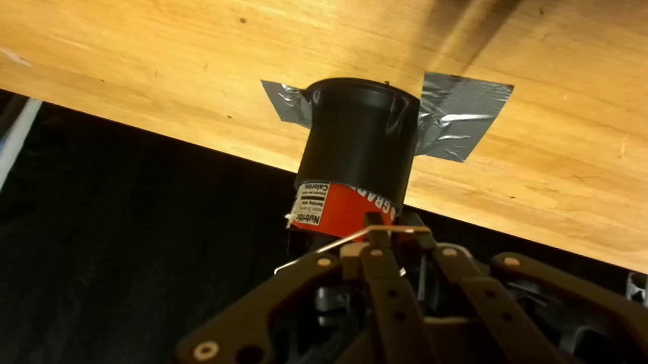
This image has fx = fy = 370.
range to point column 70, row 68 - 37.7 cm
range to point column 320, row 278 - 11.1 cm
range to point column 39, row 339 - 70.0 cm
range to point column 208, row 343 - 8.5 cm
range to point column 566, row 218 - 39.2 cm
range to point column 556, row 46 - 16.8 cm
